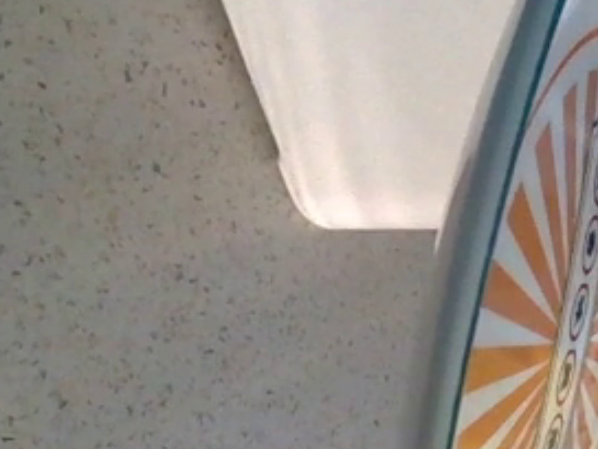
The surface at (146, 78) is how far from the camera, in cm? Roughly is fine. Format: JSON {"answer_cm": 31}
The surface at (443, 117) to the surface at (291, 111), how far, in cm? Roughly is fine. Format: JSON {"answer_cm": 7}
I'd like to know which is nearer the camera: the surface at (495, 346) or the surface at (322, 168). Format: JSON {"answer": "surface at (495, 346)"}
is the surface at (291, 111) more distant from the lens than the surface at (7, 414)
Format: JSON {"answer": true}
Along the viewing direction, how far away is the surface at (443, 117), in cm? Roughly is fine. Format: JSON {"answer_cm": 29}
